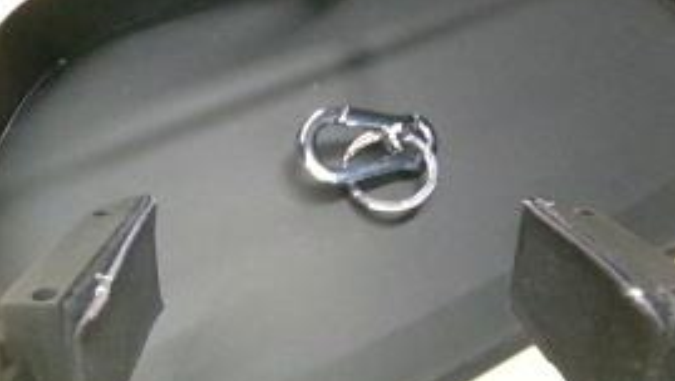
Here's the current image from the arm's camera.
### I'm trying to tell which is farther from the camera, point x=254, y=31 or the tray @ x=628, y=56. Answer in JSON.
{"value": "tray @ x=628, y=56"}

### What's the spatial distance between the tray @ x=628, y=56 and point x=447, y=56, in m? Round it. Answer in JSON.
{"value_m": 0.08}

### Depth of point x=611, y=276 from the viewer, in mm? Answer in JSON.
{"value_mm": 77}

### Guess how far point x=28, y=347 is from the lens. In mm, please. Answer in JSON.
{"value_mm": 63}

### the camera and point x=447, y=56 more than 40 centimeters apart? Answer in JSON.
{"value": false}

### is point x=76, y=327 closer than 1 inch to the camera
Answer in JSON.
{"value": false}

